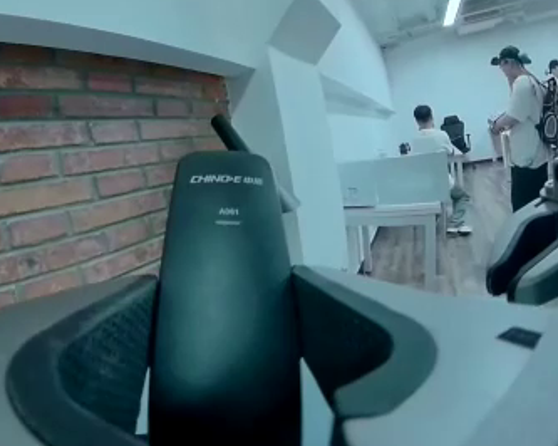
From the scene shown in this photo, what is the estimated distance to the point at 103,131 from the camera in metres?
0.415

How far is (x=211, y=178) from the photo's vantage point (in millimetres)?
100

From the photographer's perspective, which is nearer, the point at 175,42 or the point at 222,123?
the point at 175,42

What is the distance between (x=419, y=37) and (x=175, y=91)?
6.371 meters

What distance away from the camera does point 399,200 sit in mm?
1284

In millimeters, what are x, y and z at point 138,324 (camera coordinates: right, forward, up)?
(-44, 77, -36)

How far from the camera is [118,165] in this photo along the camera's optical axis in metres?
0.457

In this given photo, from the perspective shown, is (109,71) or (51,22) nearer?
(51,22)

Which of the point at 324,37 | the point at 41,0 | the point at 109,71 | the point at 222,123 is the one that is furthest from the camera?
the point at 324,37

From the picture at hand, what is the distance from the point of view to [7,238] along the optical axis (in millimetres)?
288

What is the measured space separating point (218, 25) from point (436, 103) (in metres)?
6.146

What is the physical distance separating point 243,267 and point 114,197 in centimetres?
49.4

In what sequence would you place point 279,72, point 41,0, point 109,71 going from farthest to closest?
point 279,72 → point 109,71 → point 41,0

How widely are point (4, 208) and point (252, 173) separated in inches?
18.47

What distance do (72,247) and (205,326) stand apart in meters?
0.474

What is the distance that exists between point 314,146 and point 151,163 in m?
0.556

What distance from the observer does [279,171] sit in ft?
2.447

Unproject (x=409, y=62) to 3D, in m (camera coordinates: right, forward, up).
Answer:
(3.128, 4.834, 3.337)

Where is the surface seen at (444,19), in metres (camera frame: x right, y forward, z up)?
(3.562, 3.720, 3.653)

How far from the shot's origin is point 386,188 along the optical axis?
4.246 ft

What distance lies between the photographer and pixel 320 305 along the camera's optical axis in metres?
0.087

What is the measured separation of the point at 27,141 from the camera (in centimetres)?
29.1

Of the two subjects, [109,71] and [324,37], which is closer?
[109,71]
